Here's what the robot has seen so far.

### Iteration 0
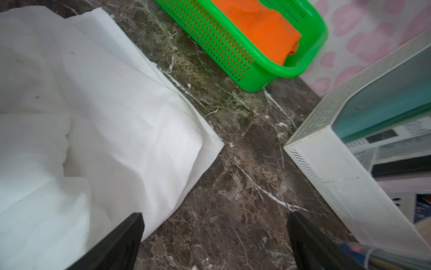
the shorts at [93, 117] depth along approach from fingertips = 12.2 cm

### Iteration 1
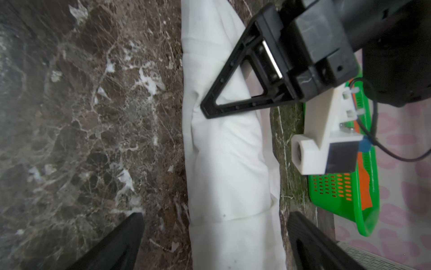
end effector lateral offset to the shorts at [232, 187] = 1.6 cm right

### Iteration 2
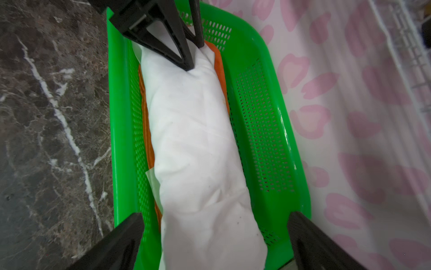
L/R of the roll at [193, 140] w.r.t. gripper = Left

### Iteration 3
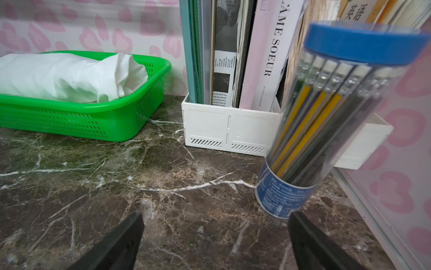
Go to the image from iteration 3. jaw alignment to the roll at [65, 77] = 23.0 cm left, then 5.9 cm up
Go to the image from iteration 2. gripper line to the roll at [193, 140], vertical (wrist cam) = 1.7 cm up
